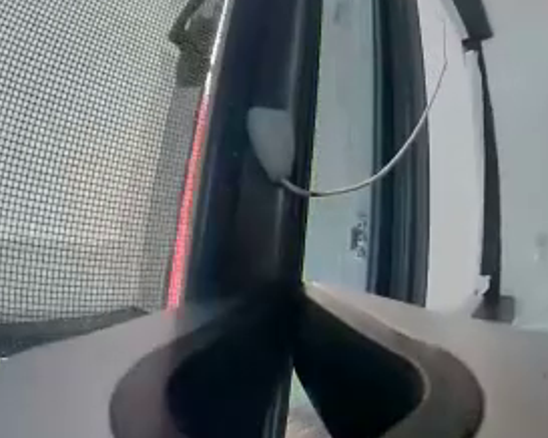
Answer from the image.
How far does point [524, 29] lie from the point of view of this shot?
Approximately 715 millimetres.

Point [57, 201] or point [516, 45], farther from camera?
Point [516, 45].

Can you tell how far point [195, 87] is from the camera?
Approximately 415 millimetres.

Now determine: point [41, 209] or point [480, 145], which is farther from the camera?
Point [480, 145].

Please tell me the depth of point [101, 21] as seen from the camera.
Approximately 288 millimetres.

